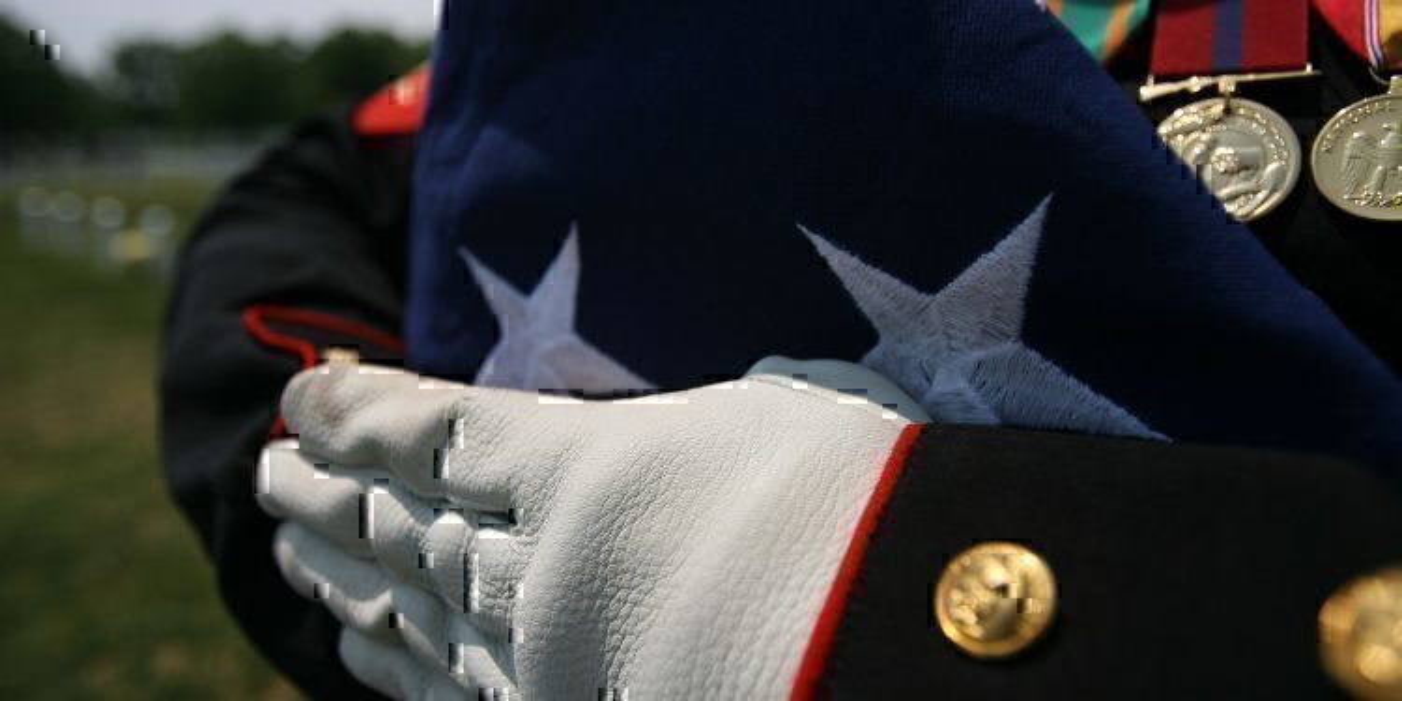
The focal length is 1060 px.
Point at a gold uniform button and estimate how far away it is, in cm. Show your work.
Location: (995, 599)
Edge pixels: (941, 623), (1051, 574)
Span in the image = √((1051 - 941)² + (623 - 574)²) = 120 px
Real span ≈ 1.9 cm
Depth = focal length × real span / span in the image = 1060 × 1.9 / 120 = 16.8 cm
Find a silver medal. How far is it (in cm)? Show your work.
Location: (1236, 152)
Edge pixels: (1174, 111), (1290, 189)
Span in the image = √((1290 - 1174)² + (189 - 111)²) = 140 px
Real span ≈ 3.2 cm
Depth = focal length × real span / span in the image = 1060 × 3.2 / 140 = 24.2 cm
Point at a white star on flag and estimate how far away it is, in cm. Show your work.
Location: (974, 343)
Edge pixels: (799, 227), (1161, 436)
Span in the image = √((1161 - 799)² + (436 - 227)²) = 418 px
Real span ≈ 9.5 cm
Depth = focal length × real span / span in the image = 1060 × 9.5 / 418 = 24.1 cm
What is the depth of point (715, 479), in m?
0.22
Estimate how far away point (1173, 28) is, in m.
0.26
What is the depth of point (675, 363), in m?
0.30
